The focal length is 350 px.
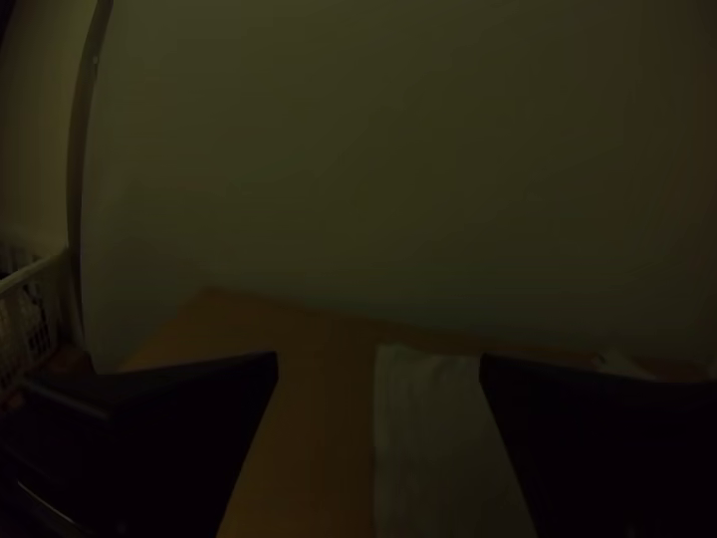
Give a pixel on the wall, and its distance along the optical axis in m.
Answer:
(421, 149), 0.498 m

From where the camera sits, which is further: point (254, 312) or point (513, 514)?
point (254, 312)

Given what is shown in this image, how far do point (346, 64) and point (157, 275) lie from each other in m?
0.508

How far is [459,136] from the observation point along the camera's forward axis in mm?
488

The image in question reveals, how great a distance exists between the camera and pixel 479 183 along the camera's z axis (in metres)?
0.511

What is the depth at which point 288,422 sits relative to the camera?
1.045ft

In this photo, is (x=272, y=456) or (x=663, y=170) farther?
(x=663, y=170)

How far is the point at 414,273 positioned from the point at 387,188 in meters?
0.147

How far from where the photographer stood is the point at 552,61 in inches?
16.90

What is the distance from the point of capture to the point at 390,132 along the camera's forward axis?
492 millimetres

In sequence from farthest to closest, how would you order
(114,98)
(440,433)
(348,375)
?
(114,98) → (348,375) → (440,433)

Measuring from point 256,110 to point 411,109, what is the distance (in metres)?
0.242

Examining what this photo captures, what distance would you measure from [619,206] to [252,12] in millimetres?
737

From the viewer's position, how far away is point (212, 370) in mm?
70

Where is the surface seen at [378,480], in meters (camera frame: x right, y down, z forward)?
(0.016, 0.190, 0.267)

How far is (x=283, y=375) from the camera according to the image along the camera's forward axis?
1.281 feet

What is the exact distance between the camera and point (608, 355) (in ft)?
1.827

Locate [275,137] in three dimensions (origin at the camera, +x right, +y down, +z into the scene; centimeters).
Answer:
(-13.2, -20.4, 50.1)
